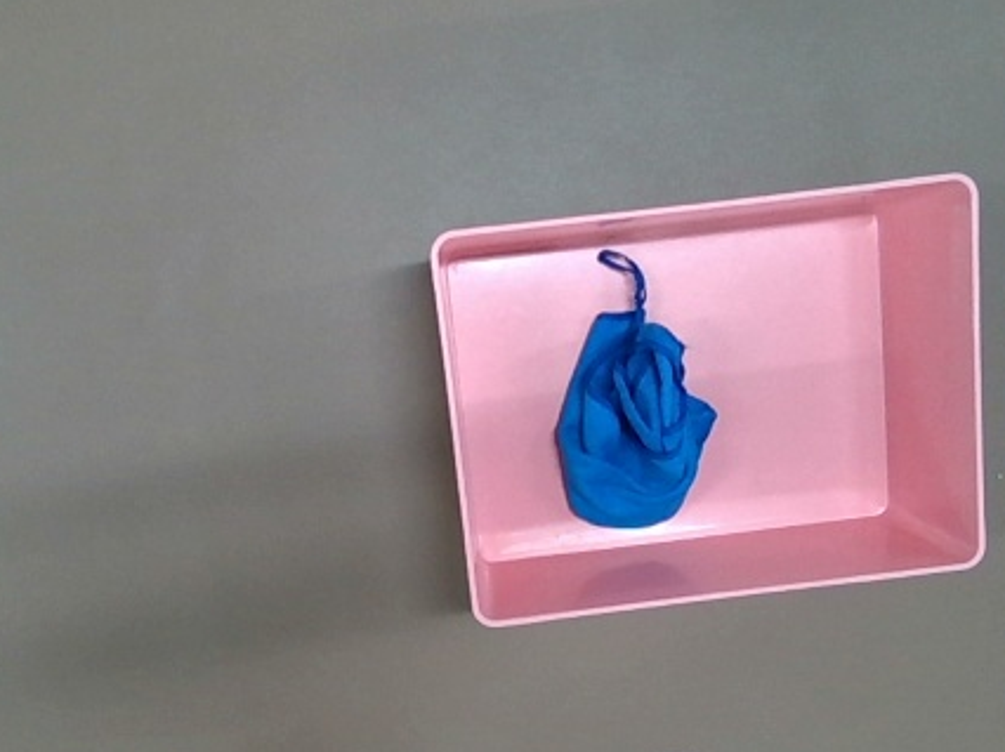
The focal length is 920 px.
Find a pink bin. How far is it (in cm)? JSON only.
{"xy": [822, 309], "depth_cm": 63.3}
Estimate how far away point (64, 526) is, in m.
0.65
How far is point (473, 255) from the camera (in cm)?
62.0
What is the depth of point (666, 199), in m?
0.62
